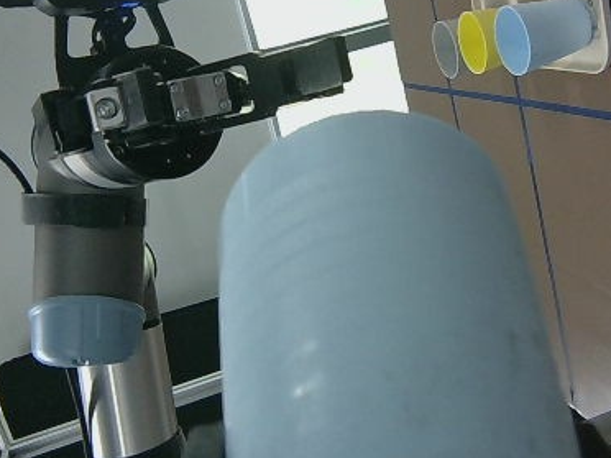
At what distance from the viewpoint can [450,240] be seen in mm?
123

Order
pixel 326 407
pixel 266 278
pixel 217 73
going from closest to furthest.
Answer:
pixel 326 407
pixel 266 278
pixel 217 73

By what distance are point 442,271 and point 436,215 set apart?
1.2 centimetres

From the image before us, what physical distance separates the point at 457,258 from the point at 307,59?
10.09 inches

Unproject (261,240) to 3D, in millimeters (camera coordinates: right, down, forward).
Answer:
(-8, 2, 134)

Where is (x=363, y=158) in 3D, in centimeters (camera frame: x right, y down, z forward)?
(1.0, -1.3, 13.5)

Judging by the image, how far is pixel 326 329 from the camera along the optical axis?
114 millimetres

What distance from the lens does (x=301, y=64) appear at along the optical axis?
36.4cm

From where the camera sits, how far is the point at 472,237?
0.126 meters

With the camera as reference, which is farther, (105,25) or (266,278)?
(105,25)

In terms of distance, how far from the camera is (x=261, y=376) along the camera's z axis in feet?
0.389

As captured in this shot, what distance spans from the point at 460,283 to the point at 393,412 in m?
0.025

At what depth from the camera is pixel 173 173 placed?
1.365ft

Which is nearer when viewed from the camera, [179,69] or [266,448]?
[266,448]

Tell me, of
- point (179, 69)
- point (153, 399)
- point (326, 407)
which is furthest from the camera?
point (153, 399)

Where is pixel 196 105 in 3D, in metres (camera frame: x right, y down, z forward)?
(-0.051, -0.058, 0.358)

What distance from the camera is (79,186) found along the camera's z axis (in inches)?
19.99

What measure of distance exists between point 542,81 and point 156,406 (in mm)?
608

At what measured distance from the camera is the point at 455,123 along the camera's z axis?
1.267 m

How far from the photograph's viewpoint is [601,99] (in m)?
0.820

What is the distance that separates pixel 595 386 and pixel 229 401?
41.34 inches

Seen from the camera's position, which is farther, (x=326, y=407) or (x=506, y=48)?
(x=506, y=48)
